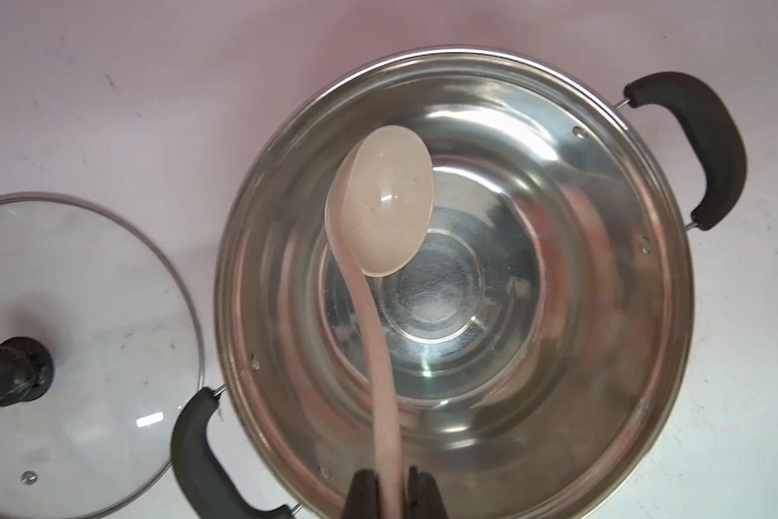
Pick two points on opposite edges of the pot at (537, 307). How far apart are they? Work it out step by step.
Physical size ≈ 26.6 cm
Edges: (225, 229), (688, 343)
Size in the image = √((688 - 225)² + (343 - 229)²) = 477 px
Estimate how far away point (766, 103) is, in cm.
34.2
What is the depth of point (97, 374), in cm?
32.3
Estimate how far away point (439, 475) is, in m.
0.278
